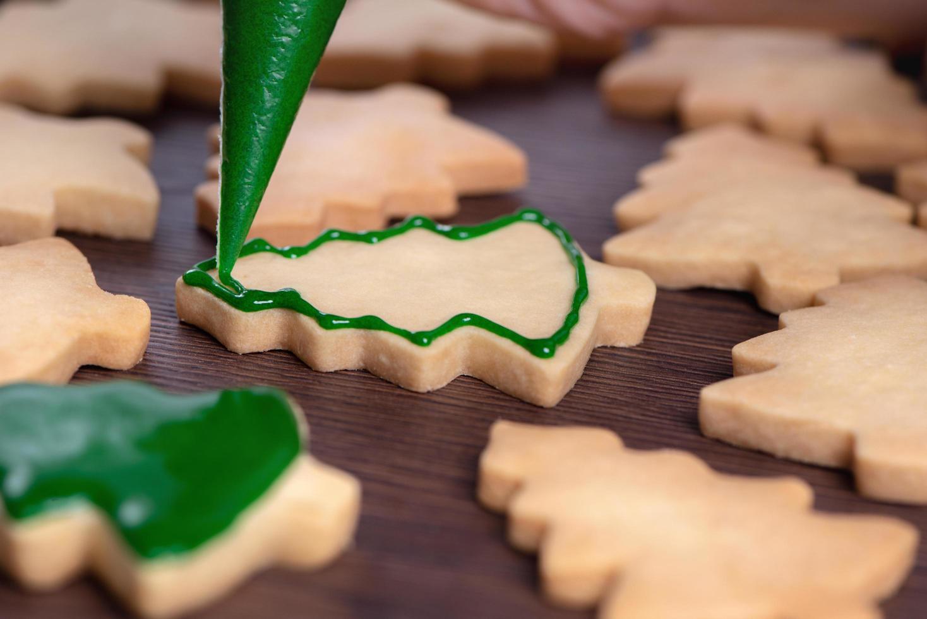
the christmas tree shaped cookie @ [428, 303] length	0.082 meters
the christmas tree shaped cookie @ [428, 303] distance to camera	0.302 meters
